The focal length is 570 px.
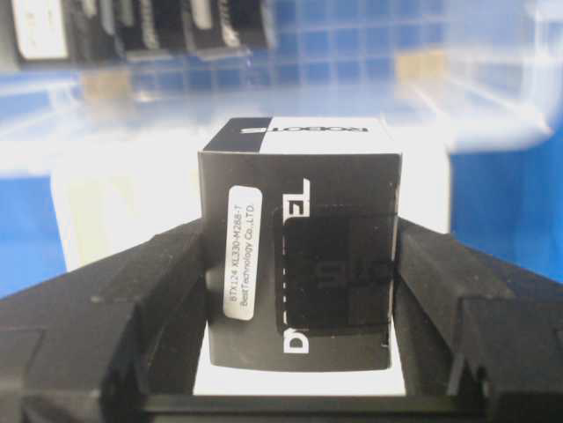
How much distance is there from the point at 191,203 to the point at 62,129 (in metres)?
0.111

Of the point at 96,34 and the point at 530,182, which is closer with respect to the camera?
the point at 96,34

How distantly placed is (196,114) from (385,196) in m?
0.325

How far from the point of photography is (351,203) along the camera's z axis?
12.9 cm

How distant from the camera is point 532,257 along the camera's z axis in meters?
0.459

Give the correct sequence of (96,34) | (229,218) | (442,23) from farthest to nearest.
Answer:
(442,23), (96,34), (229,218)

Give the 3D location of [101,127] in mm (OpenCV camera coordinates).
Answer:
(-133, -70, 433)

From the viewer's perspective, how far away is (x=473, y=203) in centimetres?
45.0

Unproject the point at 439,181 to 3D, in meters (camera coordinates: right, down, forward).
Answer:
(0.118, -0.028, 0.419)

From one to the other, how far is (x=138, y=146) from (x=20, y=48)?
4.52 inches

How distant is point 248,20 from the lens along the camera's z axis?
1.204ft

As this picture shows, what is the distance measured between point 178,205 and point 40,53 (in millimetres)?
161

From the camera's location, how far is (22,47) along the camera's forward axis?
0.325 m

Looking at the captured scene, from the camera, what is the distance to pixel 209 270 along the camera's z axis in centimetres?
13.9

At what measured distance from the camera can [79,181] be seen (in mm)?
444

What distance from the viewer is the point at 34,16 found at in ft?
1.047

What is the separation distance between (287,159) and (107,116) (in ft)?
1.126

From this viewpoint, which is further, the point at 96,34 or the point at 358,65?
the point at 358,65

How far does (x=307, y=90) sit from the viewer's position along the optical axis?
16.98 inches

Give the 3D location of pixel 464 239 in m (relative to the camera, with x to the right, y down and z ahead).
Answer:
(0.149, 0.016, 0.458)

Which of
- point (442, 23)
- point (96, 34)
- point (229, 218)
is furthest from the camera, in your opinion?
point (442, 23)

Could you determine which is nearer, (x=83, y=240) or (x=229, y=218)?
(x=229, y=218)
